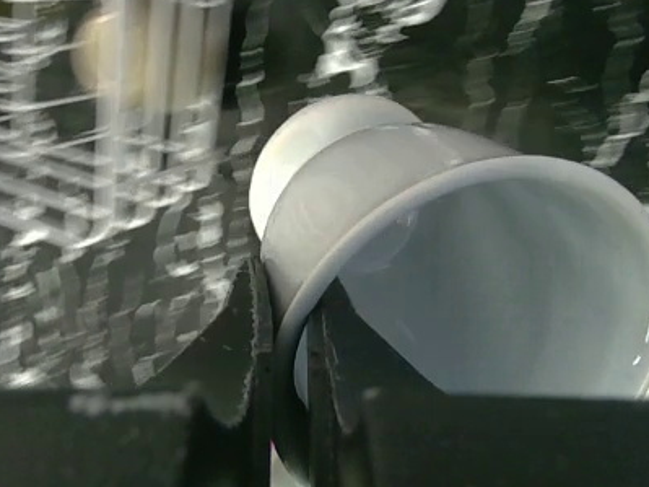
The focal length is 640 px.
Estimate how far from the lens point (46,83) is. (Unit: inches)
18.2 in.

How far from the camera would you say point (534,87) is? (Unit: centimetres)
30.7 cm.

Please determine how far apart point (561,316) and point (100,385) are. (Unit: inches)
16.5 in.

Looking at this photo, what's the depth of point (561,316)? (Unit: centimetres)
16.3 cm.

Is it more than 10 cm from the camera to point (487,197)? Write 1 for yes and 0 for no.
1

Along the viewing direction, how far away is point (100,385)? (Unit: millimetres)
498 mm.

